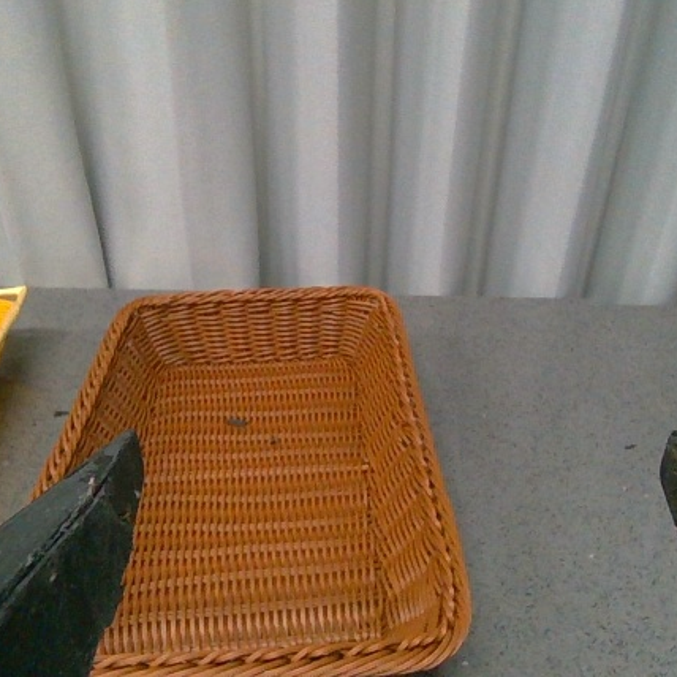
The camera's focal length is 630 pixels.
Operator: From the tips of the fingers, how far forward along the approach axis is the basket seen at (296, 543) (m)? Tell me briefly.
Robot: 0.203 metres.
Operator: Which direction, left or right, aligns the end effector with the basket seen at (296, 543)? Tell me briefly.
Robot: Going by the photo, left.
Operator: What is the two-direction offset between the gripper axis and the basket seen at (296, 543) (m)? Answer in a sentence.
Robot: Move 0.036 metres to the left and 0.272 metres down.
